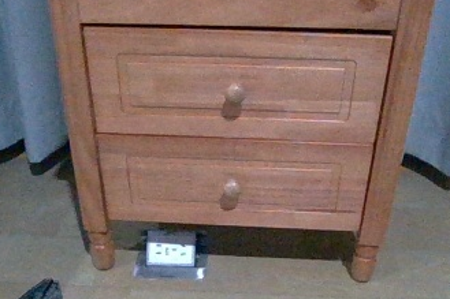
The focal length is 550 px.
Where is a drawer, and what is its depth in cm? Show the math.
Position in the image: (164, 82)
Endpoints: (90, 78), (382, 89)
Span in the image = sqrt((382 - 90)**2 + (89 - 78)**2) = 292 px
Real span ~ 35.0 cm
Depth = focal length * real span / span in the image = 550 * 35.0 / 292 = 65.9 cm
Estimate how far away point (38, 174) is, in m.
1.147
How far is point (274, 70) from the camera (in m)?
0.640
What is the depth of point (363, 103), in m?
0.654
